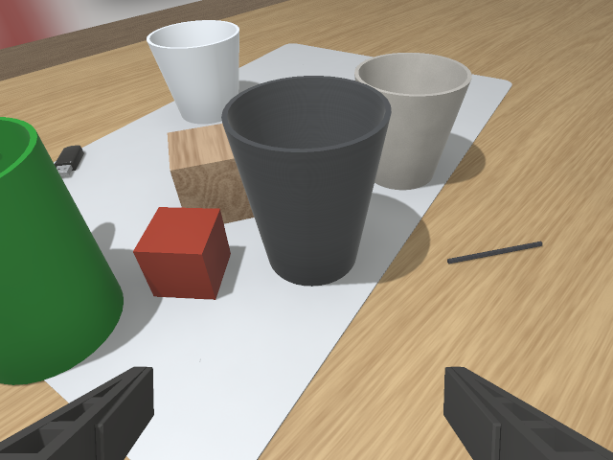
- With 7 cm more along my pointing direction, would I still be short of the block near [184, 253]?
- yes
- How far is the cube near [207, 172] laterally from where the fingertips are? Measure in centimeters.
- left by 6.3 cm
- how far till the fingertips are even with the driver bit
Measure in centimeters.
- 15.1 cm
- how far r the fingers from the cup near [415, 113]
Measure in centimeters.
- 21.4 cm
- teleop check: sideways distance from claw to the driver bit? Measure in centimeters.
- right by 13.1 cm
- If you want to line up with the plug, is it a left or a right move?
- left
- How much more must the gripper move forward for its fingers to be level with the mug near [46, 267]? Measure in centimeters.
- 7.1 cm
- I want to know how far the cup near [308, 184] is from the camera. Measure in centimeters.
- 19.2 cm
